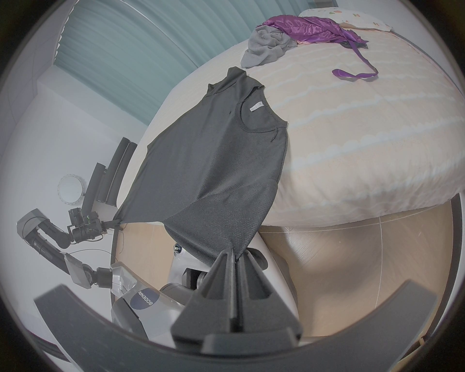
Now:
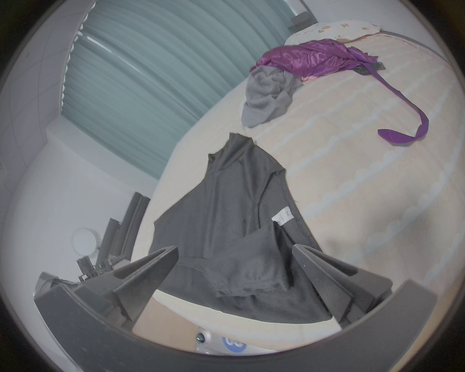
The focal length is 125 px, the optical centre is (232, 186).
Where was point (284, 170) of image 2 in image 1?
[264, 86]
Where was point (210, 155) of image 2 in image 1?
[210, 85]
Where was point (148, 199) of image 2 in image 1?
[135, 144]
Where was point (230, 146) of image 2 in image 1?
[228, 76]
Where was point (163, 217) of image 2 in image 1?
[158, 137]
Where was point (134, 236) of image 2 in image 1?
[120, 181]
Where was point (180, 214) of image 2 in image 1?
[176, 129]
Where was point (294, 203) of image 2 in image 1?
[265, 99]
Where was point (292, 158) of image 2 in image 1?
[271, 82]
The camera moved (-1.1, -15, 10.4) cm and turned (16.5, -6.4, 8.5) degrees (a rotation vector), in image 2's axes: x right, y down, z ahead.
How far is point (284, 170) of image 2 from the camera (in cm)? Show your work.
Same point in image 1: (264, 86)
Lens distortion: too large to triangulate
Estimated depth ≈ 21.2 cm
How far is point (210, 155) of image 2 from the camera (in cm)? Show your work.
Same point in image 1: (210, 85)
Lens distortion: too large to triangulate
Estimated depth ≈ 41.0 cm
